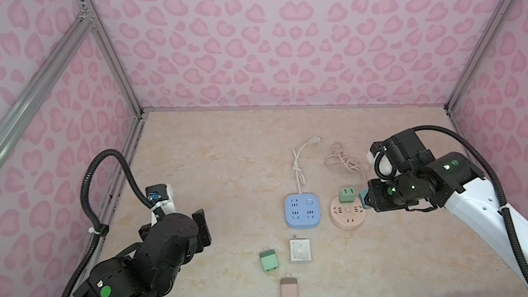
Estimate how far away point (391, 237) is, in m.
0.916
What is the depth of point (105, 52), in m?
1.040
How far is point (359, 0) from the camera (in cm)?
96.1
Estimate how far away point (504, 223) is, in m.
0.454
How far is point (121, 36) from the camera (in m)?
1.031
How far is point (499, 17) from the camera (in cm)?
96.2
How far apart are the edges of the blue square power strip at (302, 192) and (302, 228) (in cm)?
10.2
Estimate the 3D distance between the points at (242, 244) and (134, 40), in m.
0.718
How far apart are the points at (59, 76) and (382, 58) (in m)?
0.946
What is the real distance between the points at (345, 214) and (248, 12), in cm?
65.7
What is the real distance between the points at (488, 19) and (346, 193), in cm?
68.7
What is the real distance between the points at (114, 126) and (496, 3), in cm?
126.5
